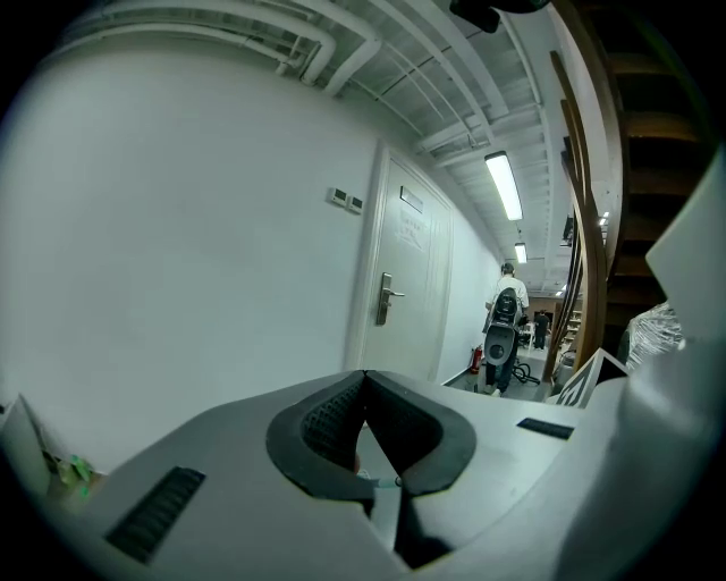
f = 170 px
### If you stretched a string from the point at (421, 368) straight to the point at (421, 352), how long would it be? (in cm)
Approx. 18.9 centimeters.

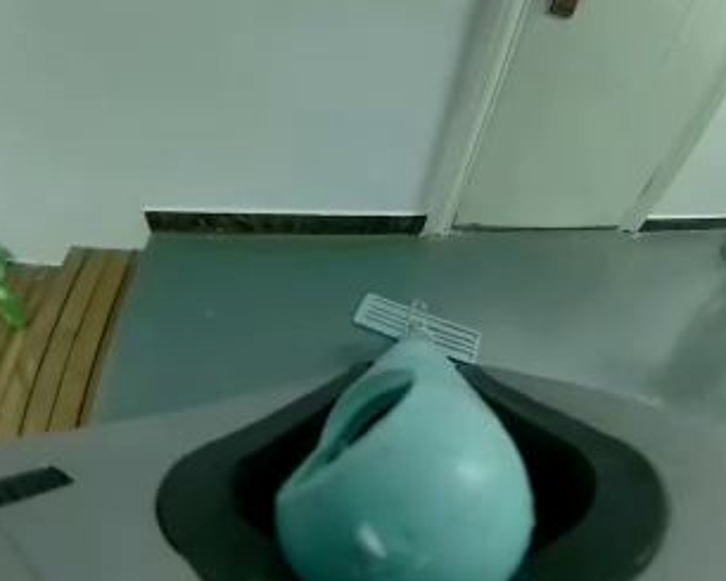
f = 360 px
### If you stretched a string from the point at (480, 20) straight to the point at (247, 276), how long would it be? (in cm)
Approx. 106.1 centimeters.

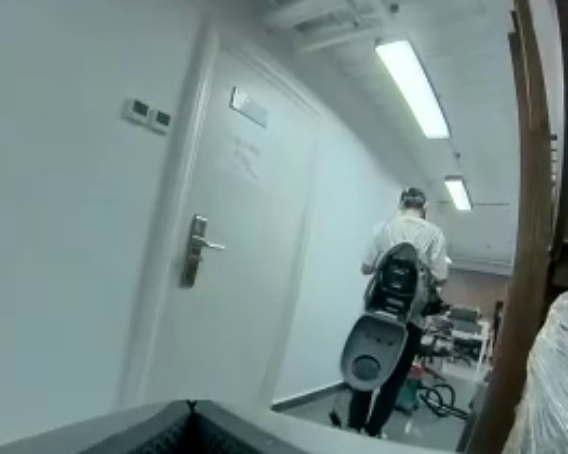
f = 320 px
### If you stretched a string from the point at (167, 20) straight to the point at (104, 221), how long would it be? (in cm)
Approx. 104.7 centimeters.

